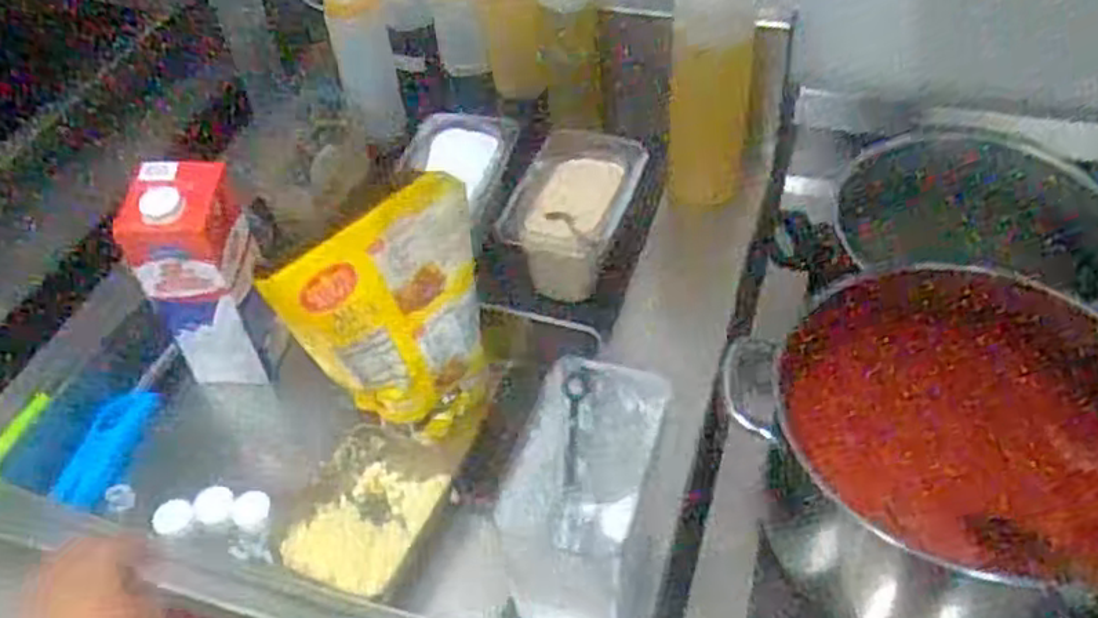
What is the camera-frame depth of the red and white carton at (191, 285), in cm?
78.8
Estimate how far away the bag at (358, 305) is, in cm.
71.0
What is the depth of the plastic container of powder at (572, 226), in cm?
89.1
